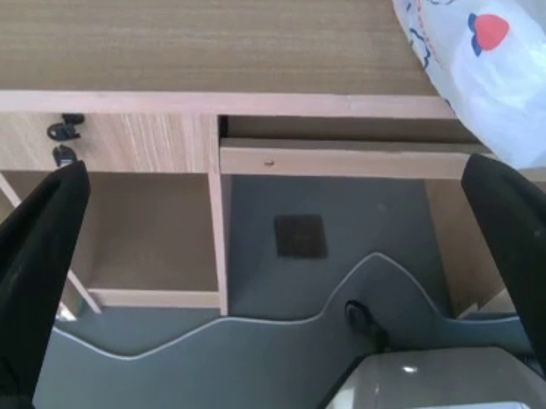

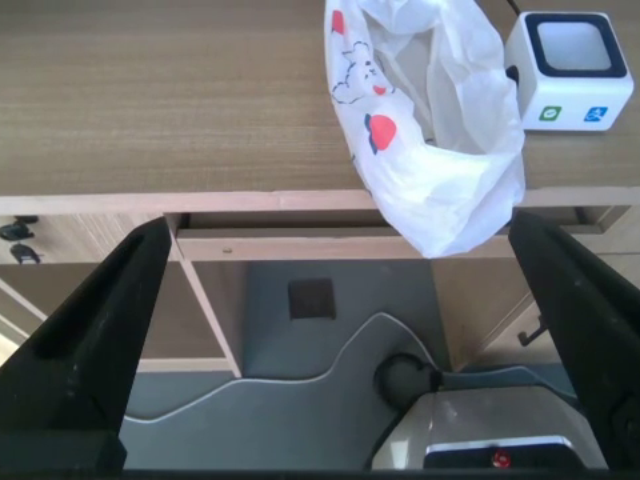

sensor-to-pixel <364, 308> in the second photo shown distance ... 111.2 centimeters
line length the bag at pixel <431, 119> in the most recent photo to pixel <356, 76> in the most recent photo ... 14.2 centimeters
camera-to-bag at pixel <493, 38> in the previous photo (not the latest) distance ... 35.8 centimeters
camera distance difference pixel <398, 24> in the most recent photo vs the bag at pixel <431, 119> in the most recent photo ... 7.4 centimeters
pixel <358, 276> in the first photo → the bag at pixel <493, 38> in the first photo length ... 81.2 centimeters
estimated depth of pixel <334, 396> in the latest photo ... 99.0 centimeters
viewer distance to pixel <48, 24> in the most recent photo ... 55.2 centimeters
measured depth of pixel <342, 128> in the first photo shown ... 53.4 centimeters
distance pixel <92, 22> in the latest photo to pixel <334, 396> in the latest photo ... 83.9 centimeters
